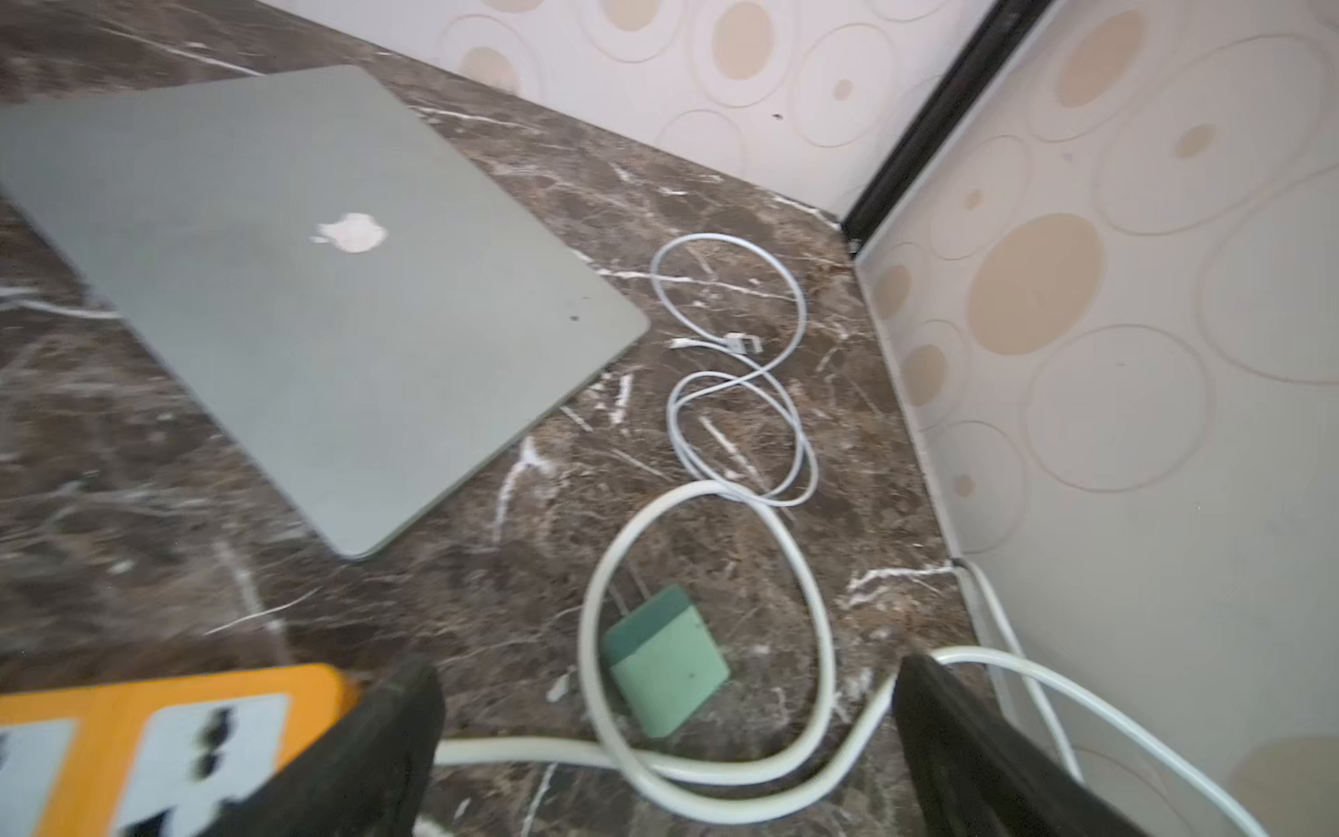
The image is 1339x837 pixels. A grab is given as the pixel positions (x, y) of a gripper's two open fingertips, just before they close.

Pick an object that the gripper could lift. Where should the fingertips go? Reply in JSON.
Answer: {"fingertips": [[613, 598], [694, 737]]}

